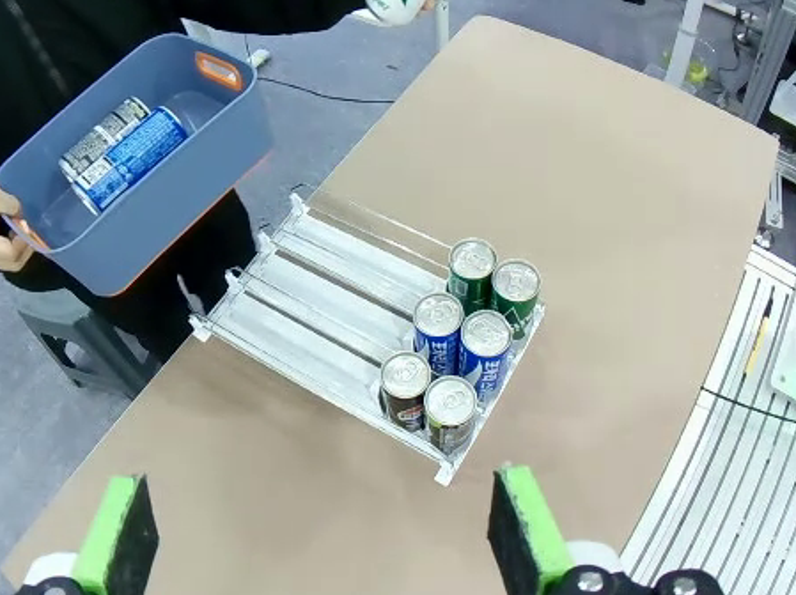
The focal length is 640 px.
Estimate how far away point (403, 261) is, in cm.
84.0
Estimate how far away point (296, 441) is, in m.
0.74
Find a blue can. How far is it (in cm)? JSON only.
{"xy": [484, 342], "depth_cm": 61.5}
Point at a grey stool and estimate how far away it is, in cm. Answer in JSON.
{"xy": [59, 319], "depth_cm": 145.9}
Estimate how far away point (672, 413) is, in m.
0.68
